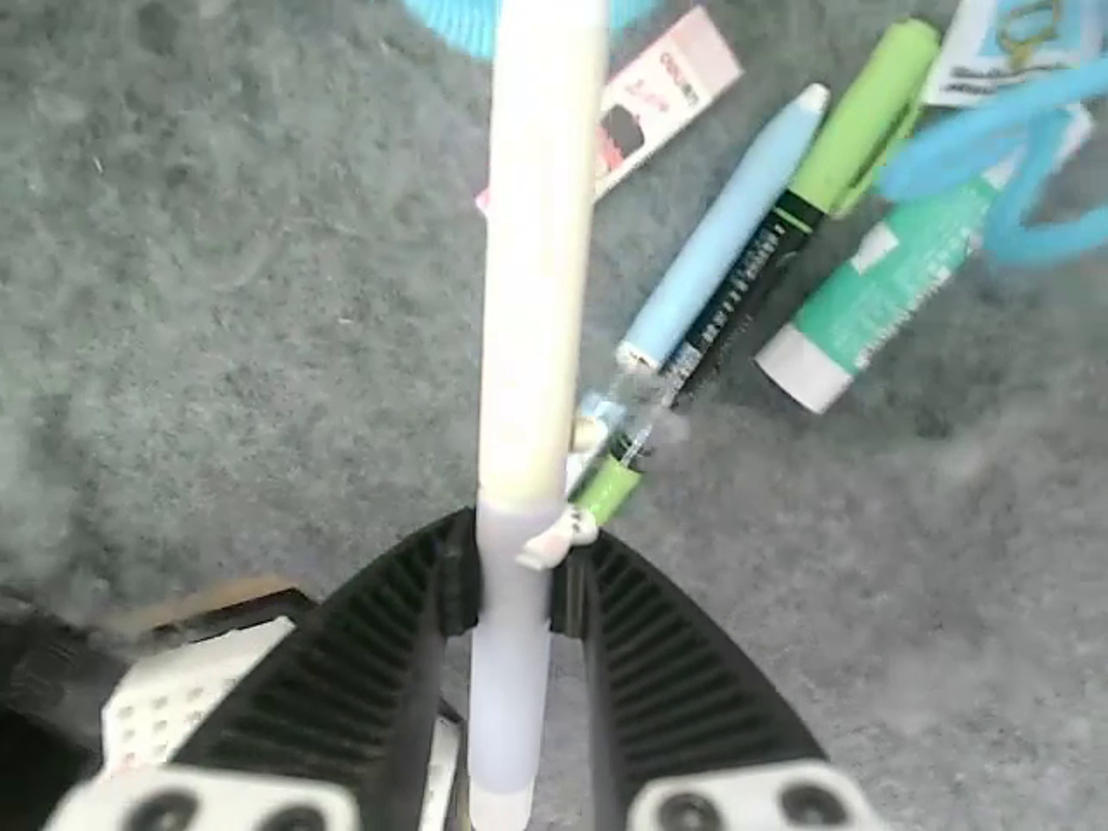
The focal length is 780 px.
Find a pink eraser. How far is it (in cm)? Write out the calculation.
Position in the image: (657, 90)
Edges: (621, 70), (676, 133)
Size in pixels = √((676 − 621)² + (133 − 70)²) = 84 px
Physical size ≈ 1.7 cm
Distance from the camera = focal length × physical size / size in pixels = 780 × 1.7 / 84 = 15.8 cm
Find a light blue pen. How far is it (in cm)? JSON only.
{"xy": [719, 243], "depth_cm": 17.6}
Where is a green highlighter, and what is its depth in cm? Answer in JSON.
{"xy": [823, 156], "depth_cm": 17.1}
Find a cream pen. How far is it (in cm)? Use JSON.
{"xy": [541, 260], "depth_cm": 10.4}
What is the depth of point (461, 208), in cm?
18.1
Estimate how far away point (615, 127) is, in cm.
16.1
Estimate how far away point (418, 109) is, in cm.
17.2
